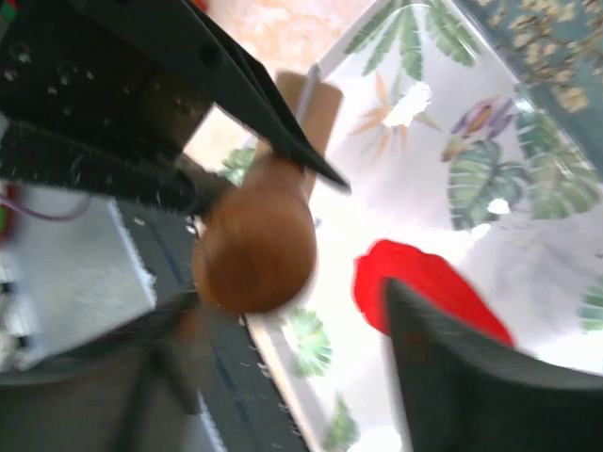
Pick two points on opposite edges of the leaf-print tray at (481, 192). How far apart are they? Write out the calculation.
Physical size ≈ 34.0 cm
Edges: (282, 391), (580, 152)
Size in the image = √((580 − 282)² + (391 − 152)²) = 382 px
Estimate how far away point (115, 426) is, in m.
0.070
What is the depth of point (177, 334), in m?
0.103
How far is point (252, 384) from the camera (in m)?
0.452
